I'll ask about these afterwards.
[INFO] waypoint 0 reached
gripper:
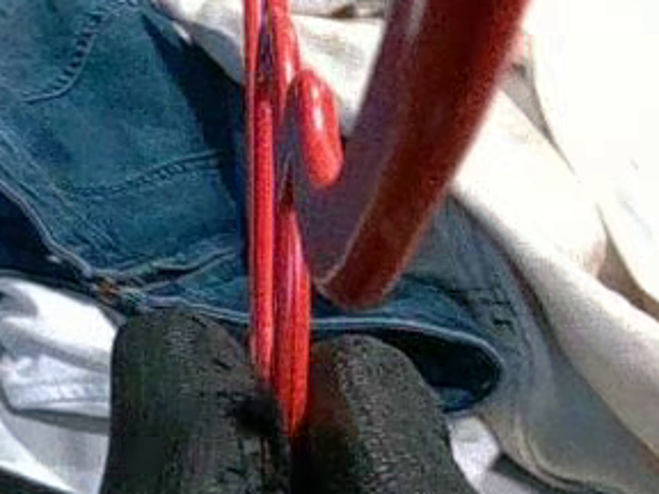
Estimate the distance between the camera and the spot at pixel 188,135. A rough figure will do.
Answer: It's roughly 39 cm from the lens.
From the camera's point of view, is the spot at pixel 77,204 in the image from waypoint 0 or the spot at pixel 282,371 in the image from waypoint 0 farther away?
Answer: The spot at pixel 77,204 in the image from waypoint 0 is the more distant one.
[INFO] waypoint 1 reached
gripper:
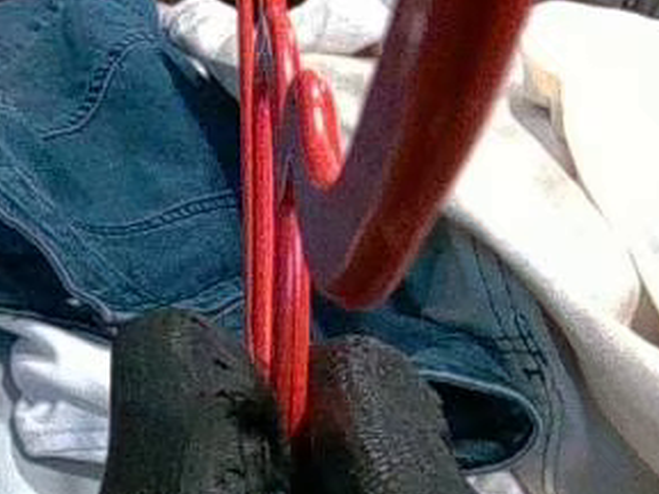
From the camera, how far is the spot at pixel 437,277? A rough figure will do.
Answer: That's 32 cm.
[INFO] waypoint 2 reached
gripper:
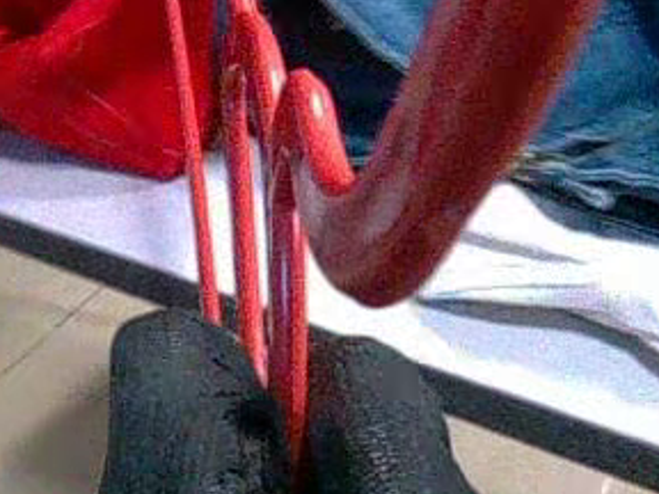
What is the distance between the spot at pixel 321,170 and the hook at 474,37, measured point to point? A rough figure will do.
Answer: Somewhere around 2 cm.
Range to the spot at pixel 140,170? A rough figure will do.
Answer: I'd say 35 cm.
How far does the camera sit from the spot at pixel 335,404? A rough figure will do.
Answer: 8 cm or so.
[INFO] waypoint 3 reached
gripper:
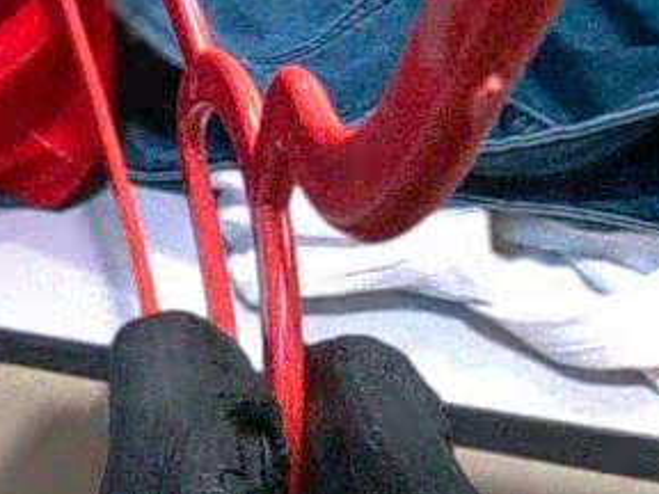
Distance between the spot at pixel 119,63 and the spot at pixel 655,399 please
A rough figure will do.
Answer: The distance is about 20 cm.
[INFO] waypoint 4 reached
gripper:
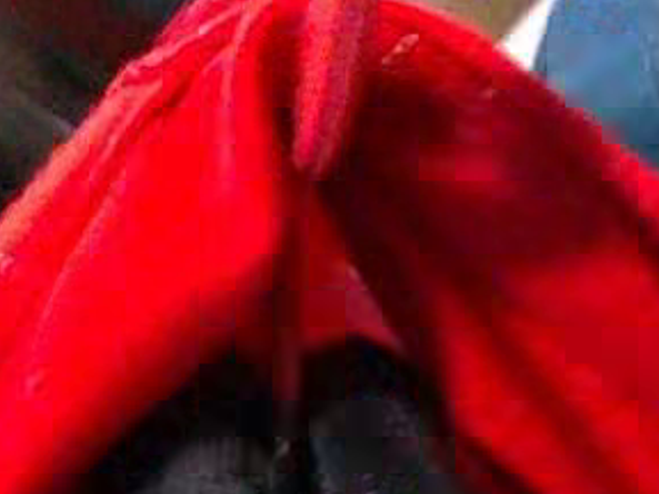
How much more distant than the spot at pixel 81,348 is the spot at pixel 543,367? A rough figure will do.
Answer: Around 3 cm deeper.
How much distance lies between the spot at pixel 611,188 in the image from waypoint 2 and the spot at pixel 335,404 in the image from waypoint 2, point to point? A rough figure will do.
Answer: Estimated: 22 cm.
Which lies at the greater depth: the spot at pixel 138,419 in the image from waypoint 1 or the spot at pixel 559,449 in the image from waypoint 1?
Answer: That's the spot at pixel 559,449 in the image from waypoint 1.
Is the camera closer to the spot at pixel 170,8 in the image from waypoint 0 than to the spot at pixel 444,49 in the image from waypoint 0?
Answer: No.
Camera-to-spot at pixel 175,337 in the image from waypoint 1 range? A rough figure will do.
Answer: 8 cm from the camera.
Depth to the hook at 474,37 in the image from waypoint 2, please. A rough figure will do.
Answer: It's roughly 5 cm from the lens.
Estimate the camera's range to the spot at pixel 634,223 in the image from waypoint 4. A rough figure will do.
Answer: 10 cm, roughly.
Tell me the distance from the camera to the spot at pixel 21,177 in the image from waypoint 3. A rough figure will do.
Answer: Looks like 33 cm.
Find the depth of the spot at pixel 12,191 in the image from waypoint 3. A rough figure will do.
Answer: The camera is 34 cm from the spot at pixel 12,191 in the image from waypoint 3.
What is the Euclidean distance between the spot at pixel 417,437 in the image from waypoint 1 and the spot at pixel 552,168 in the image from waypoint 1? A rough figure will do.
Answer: The distance is about 28 cm.
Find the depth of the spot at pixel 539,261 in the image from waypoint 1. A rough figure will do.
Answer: 29 cm from the camera.
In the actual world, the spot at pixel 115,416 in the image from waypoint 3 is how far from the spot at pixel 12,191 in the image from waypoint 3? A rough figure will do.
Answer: That's roughly 28 cm.
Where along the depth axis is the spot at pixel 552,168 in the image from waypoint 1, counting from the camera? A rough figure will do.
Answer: Roughly 34 cm.
